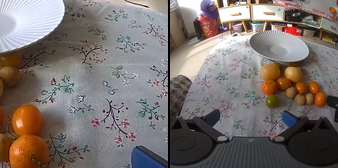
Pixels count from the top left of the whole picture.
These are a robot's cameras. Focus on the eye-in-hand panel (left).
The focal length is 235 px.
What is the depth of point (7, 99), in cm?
26.2
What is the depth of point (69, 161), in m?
0.217
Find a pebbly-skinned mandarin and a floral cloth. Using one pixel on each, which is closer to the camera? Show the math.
Pebbly-skinned mandarin: pixel (28, 154), depth ~ 19.3 cm
Floral cloth: pixel (152, 84), depth ~ 29.2 cm
Comparison: 19.3 < 29.2
Closer: pebbly-skinned mandarin
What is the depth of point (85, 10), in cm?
37.6
